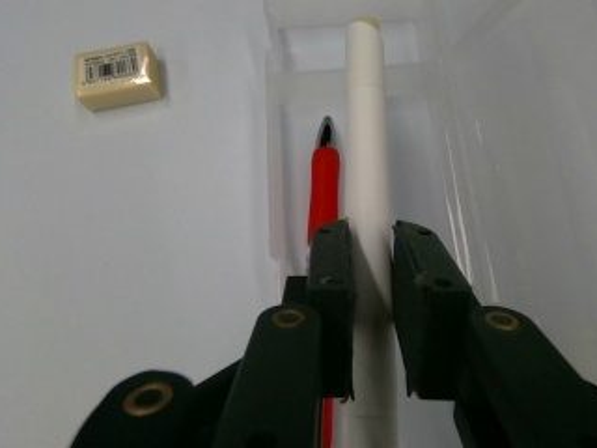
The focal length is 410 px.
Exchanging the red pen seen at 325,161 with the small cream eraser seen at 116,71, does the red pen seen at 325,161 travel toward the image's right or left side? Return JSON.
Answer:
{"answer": "left"}
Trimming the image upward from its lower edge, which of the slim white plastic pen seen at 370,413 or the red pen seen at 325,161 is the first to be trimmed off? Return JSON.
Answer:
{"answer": "the slim white plastic pen"}
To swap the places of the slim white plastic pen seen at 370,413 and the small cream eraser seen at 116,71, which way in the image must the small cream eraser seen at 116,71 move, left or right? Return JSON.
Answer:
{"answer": "right"}
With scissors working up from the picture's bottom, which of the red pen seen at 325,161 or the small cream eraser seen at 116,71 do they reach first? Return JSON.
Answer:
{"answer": "the red pen"}
